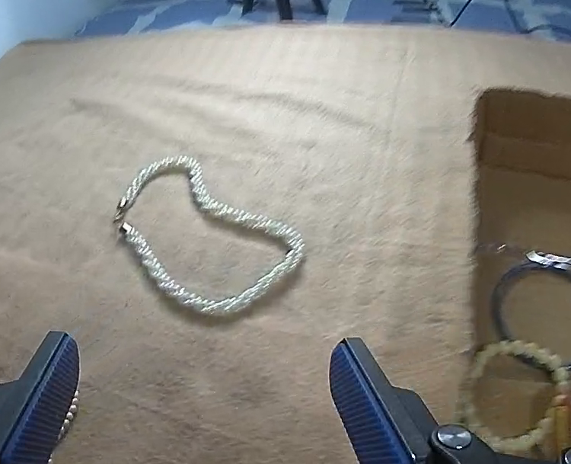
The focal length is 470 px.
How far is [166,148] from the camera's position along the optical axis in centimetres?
38.8

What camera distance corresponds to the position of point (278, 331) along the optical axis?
0.834 feet

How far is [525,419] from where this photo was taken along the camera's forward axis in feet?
0.637

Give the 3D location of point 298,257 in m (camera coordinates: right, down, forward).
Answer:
(0.008, 0.015, 0.285)

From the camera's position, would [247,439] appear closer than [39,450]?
No

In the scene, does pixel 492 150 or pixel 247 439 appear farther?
pixel 492 150

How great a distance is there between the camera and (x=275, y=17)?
58.4 centimetres

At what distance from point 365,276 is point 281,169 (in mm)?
117

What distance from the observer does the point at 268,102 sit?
1.369 ft

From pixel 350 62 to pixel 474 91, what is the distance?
129 millimetres

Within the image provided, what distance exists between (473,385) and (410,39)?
38.9cm

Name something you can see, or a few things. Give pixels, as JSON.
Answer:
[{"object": "pale bead bracelet", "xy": [520, 403]}, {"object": "dark bangle", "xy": [550, 315]}]

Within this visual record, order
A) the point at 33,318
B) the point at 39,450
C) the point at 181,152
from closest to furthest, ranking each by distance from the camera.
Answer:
the point at 39,450
the point at 33,318
the point at 181,152

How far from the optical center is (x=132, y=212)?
335 mm

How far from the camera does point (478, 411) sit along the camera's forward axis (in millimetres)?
201

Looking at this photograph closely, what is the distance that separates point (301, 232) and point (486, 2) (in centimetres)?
52.9

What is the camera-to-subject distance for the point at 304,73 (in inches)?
17.56

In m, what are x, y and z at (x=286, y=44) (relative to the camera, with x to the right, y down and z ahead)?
(0.007, -0.208, 0.497)
